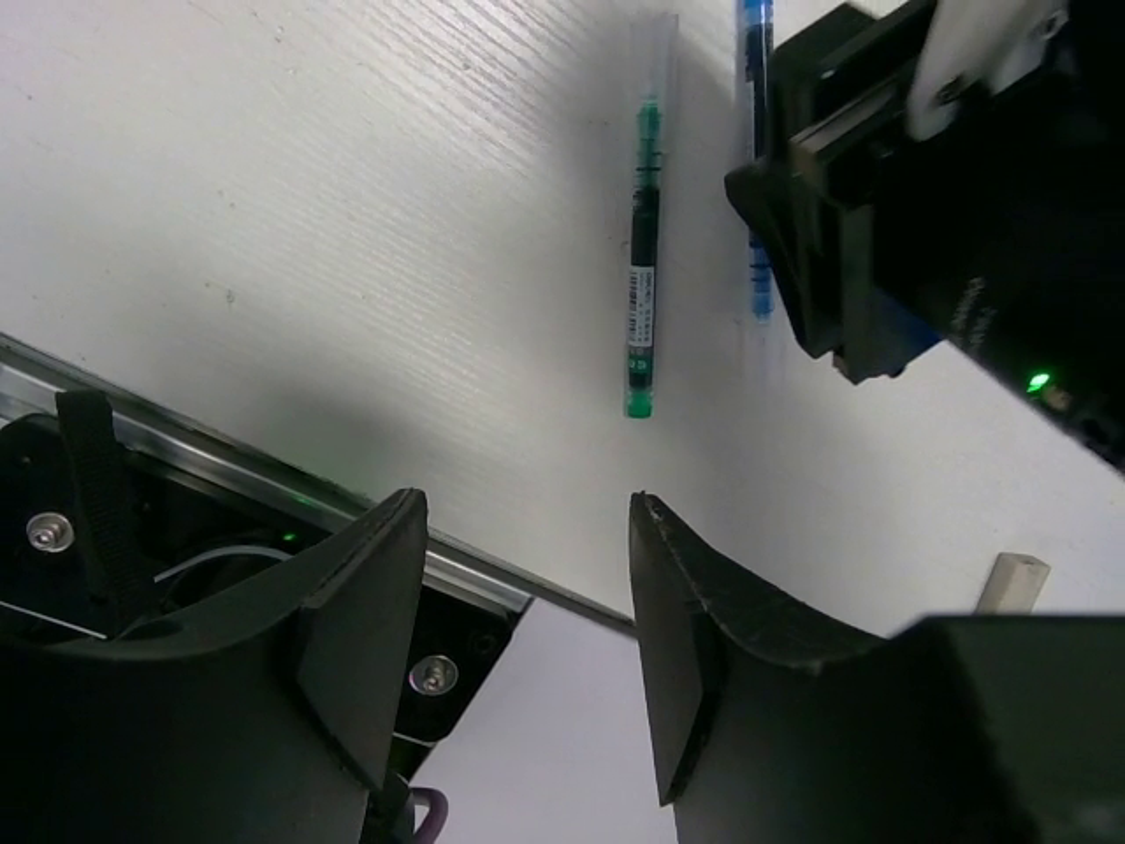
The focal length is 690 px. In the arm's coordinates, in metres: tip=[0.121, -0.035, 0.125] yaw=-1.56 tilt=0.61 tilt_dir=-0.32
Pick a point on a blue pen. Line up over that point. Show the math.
Blue pen: pixel (753, 44)
Going straight down, the gripper lands at: (466, 378)
Error right in the image ≈ 0.103 m
Error up in the image ≈ 0.116 m
Image right, in the arm's axes = (cos(yaw), sin(yaw)) = (cos(-1.56), sin(-1.56)) = (0.011, -1.000)
Image up, in the arm's axes = (-sin(yaw), cos(yaw)) = (1.000, 0.011)
Move = error right · image right + error up · image up = 0.103 · (0.011, -1.000) + 0.116 · (1.000, 0.011) = (0.117, -0.102) m
Goal = tip + move = (0.121, -0.035) + (0.117, -0.102) = (0.238, -0.137) m
Length of the move = √(0.117² + (-0.102)²) = 0.155 m
Lined up before moving (within 0.02 m)? 0.155 ≥ 0.02, so no
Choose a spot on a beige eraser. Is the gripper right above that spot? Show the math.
Beige eraser: pixel (1020, 574)
Going straight down, the gripper lands at: (466, 378)
Error right in the image ≈ 0.263 m
Error up in the image ≈ -0.107 m
Image right, in the arm's axes = (cos(yaw), sin(yaw)) = (cos(-1.56), sin(-1.56)) = (0.011, -1.000)
Image up, in the arm's axes = (-sin(yaw), cos(yaw)) = (1.000, 0.011)
Move = error right · image right + error up · image up = 0.263 · (0.011, -1.000) + (-0.107) · (1.000, 0.011) = (-0.104, -0.264) m
Goal = tip + move = (0.121, -0.035) + (-0.104, -0.264) = (0.017, -0.299) m
Length of the move = √((-0.104)² + (-0.264)²) = 0.284 m
Lined up (within 0.02 m)? 0.284 ≥ 0.02, so no
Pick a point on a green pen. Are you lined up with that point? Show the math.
Green pen: pixel (645, 264)
Going straight down, the gripper lands at: (466, 378)
Error right in the image ≈ 0.065 m
Error up in the image ≈ 0.041 m
Image right, in the arm's axes = (cos(yaw), sin(yaw)) = (cos(-1.56), sin(-1.56)) = (0.011, -1.000)
Image up, in the arm's axes = (-sin(yaw), cos(yaw)) = (1.000, 0.011)
Move = error right · image right + error up · image up = 0.065 · (0.011, -1.000) + 0.041 · (1.000, 0.011) = (0.042, -0.065) m
Goal = tip + move = (0.121, -0.035) + (0.042, -0.065) = (0.163, -0.100) m
Length of the move = √(0.042² + (-0.065)²) = 0.077 m
Lined up (within 0.02 m)? 0.077 ≥ 0.02, so no
